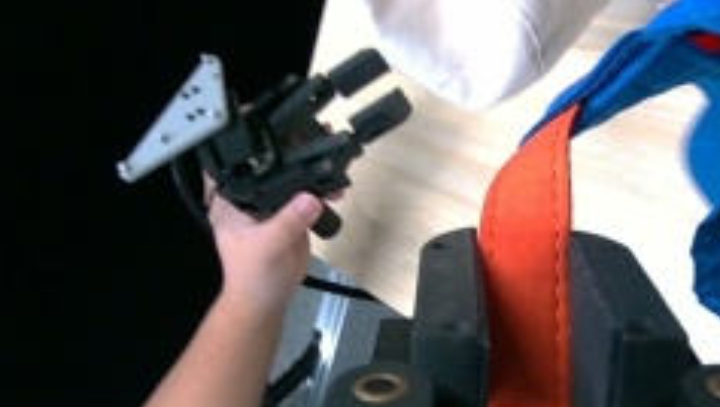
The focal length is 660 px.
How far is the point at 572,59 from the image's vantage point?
1.344ft

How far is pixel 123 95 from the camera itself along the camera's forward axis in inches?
49.99

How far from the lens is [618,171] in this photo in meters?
0.377

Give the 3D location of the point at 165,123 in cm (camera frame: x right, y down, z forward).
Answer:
(-11.6, -4.8, 42.8)

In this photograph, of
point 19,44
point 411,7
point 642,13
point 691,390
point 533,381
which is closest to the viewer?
point 691,390

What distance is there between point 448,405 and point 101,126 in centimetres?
128.4

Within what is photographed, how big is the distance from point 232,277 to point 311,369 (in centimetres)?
131.2

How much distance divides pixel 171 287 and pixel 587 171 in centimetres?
117.2

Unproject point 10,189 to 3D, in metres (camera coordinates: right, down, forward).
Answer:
(-0.578, -0.020, 1.214)

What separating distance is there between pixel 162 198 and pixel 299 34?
43.0cm

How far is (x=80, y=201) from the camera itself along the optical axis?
4.207ft

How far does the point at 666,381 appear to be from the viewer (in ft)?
0.229

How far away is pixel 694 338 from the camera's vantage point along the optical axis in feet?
1.072

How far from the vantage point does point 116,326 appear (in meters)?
1.389

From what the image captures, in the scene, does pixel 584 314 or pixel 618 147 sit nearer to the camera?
pixel 584 314

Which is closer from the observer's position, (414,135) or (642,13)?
(642,13)

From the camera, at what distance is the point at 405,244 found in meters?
0.529

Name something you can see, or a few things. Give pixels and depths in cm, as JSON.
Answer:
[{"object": "orange strap", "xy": [527, 335], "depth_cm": 9.5}]
